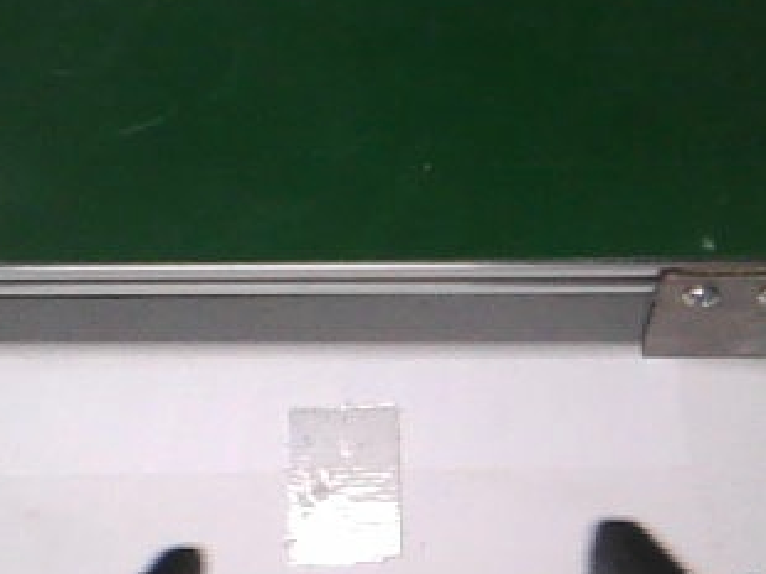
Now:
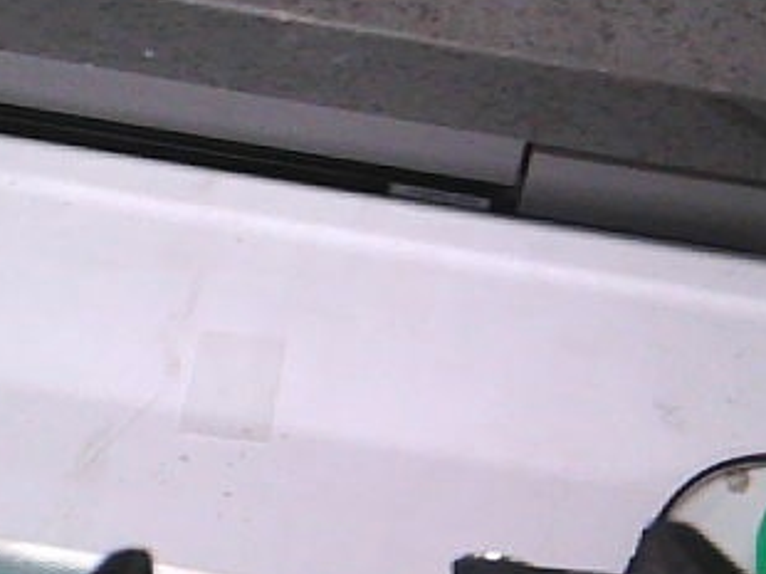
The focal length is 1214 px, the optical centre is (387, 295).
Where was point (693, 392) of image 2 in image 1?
out of view
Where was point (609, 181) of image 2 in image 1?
out of view
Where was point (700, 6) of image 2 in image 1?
out of view
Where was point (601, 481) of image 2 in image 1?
out of view
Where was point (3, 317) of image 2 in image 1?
out of view
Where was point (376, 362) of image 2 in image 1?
out of view
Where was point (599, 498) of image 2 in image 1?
out of view
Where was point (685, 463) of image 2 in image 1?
out of view
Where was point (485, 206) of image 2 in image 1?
out of view
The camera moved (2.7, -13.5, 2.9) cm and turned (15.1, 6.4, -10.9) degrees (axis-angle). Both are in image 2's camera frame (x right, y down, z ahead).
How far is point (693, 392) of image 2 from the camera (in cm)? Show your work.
Match in image 1: out of view, so can't triangulate
Estimated depth ~ 42.6 cm
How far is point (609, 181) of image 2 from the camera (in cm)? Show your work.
Match in image 1: out of view, so can't triangulate
Estimated depth ~ 44.5 cm
